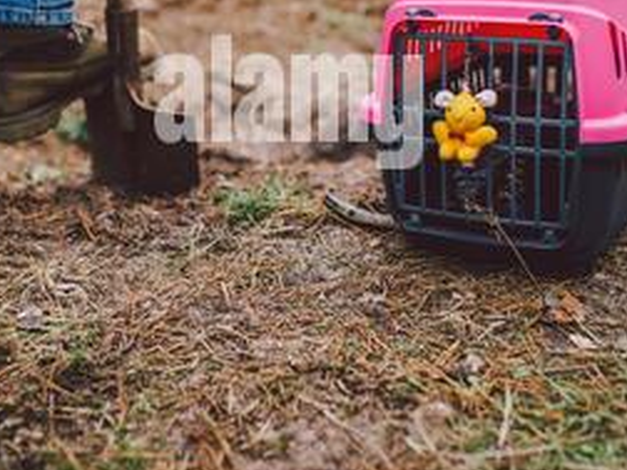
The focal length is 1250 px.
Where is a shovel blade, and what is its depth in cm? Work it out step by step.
Position in the image: (140, 150)
Edges: (88, 113), (195, 187)
Size in pixels = √((195 - 88)² + (187 - 113)²) = 130 px
Actual size ≈ 19.1 cm
Distance = focal length × actual size / size in pixels = 1250 × 19.1 / 130 = 183.7 cm
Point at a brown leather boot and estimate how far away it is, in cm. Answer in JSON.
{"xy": [36, 78], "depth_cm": 172.5}
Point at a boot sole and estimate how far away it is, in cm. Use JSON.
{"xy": [21, 123], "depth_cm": 173.0}
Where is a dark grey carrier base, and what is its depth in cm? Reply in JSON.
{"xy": [585, 215], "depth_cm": 146.2}
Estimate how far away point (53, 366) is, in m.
1.395
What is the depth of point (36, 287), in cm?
155.9
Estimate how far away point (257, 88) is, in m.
2.271
